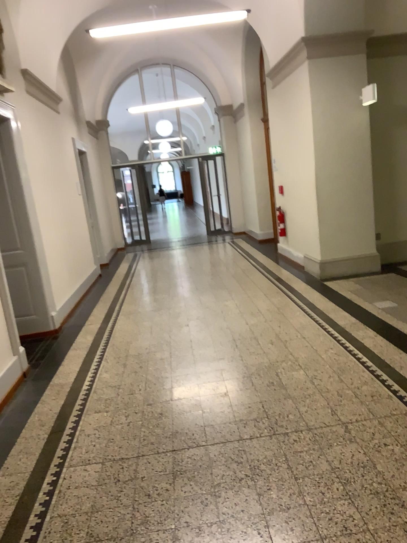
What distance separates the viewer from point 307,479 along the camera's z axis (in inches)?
87.1

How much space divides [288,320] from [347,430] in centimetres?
200

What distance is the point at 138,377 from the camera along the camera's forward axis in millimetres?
3621

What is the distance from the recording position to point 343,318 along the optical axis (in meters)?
4.39

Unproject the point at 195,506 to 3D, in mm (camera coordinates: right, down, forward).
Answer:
(-44, 1110, 2127)

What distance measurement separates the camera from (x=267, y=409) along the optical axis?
291cm

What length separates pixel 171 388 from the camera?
11.1 ft

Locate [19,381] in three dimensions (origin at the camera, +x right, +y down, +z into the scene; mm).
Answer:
(-1533, 926, 3756)

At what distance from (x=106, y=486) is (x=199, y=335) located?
2.17m

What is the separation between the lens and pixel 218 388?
3.28m

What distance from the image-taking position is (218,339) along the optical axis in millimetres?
4246

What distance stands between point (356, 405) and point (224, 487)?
1053 mm

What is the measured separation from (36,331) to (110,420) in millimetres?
2159

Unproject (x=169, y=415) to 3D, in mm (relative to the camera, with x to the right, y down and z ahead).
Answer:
(-228, 955, 2975)

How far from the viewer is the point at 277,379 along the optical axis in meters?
3.31

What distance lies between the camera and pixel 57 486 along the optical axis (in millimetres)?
2402

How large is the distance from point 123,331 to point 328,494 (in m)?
3.10

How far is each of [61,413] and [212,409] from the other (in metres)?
1.07
